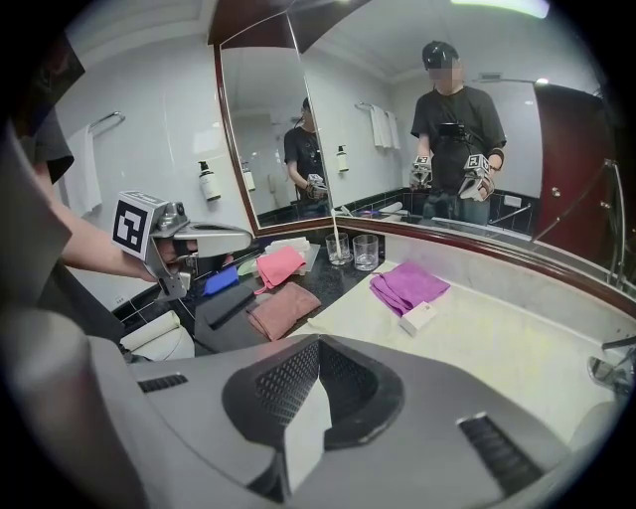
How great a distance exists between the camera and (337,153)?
0.847 meters

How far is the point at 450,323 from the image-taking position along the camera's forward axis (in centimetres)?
23.2

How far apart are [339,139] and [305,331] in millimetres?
1092

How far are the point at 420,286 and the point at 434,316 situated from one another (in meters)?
0.098

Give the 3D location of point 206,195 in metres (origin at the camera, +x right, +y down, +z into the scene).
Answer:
(-0.445, -0.247, 0.480)

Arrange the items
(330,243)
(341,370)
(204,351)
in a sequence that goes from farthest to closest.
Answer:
(330,243) > (204,351) > (341,370)

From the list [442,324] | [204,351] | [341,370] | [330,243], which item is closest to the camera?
[341,370]

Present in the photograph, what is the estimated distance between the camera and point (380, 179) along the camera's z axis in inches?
47.76

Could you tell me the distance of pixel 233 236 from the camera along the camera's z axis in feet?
0.599

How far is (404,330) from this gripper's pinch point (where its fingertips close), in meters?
0.244

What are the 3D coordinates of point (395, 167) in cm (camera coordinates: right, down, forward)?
(78.0, -94.5, 132.7)

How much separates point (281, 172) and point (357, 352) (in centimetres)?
209.3

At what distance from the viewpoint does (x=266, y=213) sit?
70.45 inches

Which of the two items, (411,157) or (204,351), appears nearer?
(204,351)

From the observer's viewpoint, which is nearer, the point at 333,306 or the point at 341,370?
the point at 341,370

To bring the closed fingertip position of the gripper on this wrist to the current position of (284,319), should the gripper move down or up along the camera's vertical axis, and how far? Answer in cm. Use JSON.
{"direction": "down", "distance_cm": 8.2}

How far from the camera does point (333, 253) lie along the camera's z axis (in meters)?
0.514

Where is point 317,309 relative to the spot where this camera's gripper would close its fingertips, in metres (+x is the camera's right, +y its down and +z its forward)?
(0.001, 0.072, 0.248)

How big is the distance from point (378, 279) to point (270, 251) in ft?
1.422

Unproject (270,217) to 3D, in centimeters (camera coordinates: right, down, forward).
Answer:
(-63.3, -52.8, 184.0)

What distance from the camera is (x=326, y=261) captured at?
0.553 meters

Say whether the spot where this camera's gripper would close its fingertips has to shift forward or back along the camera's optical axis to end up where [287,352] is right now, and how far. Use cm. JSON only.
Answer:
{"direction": "back", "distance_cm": 2.9}

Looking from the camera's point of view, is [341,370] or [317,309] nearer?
[341,370]

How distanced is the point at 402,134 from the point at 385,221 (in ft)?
5.169

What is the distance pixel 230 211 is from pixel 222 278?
0.302 m

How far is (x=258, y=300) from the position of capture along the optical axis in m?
0.423

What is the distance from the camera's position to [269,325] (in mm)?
313
